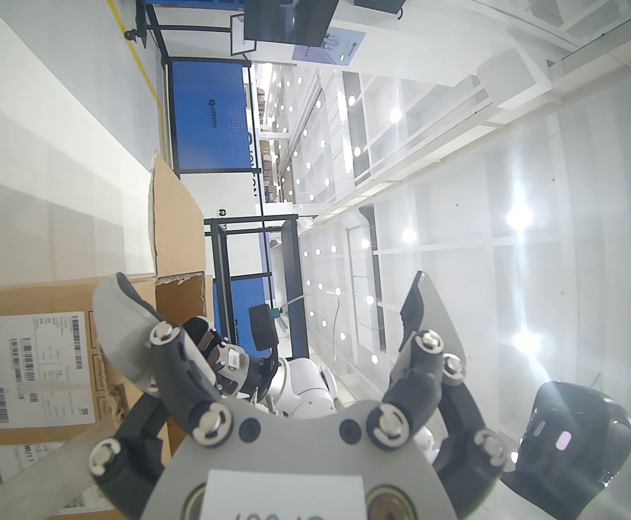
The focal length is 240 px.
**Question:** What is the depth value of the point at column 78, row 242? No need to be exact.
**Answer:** roughly 1 ft

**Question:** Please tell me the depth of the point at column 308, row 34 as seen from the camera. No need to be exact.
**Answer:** roughly 8 ft

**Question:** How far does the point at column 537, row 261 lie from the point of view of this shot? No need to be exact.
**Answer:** roughly 7 ft

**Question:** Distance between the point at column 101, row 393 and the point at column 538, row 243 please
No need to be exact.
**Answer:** roughly 10 ft

